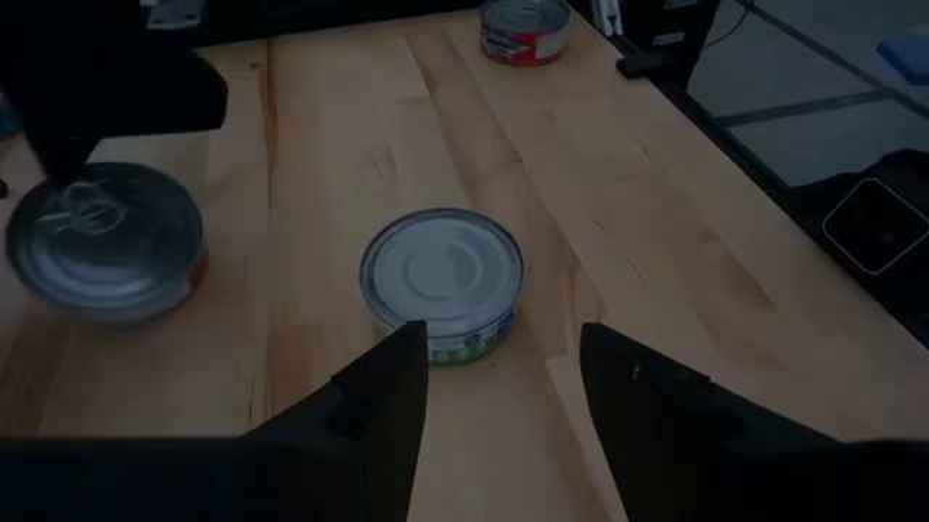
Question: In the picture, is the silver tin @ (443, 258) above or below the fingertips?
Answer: above

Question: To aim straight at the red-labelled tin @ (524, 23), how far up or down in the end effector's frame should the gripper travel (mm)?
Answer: up: 117

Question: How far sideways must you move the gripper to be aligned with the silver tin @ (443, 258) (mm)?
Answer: left: 24

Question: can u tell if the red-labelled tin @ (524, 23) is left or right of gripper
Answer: right

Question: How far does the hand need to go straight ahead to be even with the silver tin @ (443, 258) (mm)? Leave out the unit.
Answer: 142

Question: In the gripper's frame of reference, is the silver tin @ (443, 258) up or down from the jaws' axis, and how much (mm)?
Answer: down: 28

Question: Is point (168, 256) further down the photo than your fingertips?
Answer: no

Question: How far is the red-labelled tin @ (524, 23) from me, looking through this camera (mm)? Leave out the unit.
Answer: 430

